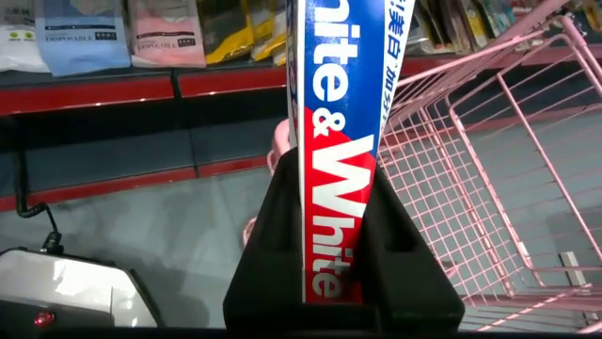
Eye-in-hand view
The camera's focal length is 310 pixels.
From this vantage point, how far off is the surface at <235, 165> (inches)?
~39.2 inches
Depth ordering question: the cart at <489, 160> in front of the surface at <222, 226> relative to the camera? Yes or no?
no
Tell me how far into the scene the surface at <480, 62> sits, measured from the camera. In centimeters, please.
~46.7 centimeters
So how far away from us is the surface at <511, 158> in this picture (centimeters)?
~144.9 centimeters
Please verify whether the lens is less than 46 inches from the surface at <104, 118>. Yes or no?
yes
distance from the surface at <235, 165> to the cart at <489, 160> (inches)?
~45.8 inches
